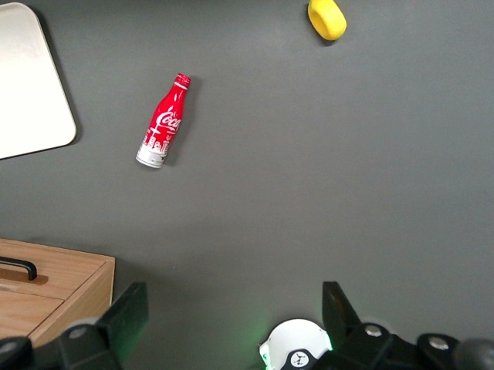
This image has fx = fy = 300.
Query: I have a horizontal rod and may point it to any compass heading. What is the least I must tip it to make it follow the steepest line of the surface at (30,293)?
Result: ~90 degrees
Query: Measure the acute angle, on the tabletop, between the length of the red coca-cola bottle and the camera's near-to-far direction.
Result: ~29 degrees
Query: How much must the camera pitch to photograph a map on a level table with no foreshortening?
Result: ~14 degrees
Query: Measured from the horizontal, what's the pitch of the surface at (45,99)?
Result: ~1 degree
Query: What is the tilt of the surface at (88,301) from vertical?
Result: ~0 degrees
